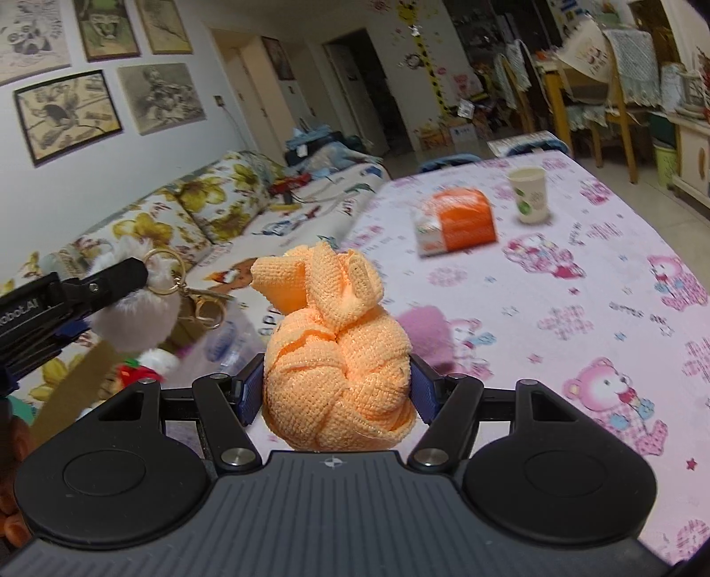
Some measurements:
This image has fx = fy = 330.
Q1. How far away does point <576, 401> sit from the point where this was shot?
A1. around 17 cm

Q2. How far into the scene is point <390, 83>, counting from the camera?
A2. around 325 cm

Q3. How far is point <462, 296> from point <390, 83>?
A3. around 374 cm

Q4. Now find how far point <354, 27> is from point <256, 46>.
A4. around 141 cm

Q5. camera distance: point <256, 46> less than point <462, 296>? (yes/no)
A5. no

Q6. Need depth of point <354, 27> from the camera.
A6. around 292 cm

Q7. Measured from the camera, is point <496, 370> farther than point <456, 89>? (yes/no)
A7. no

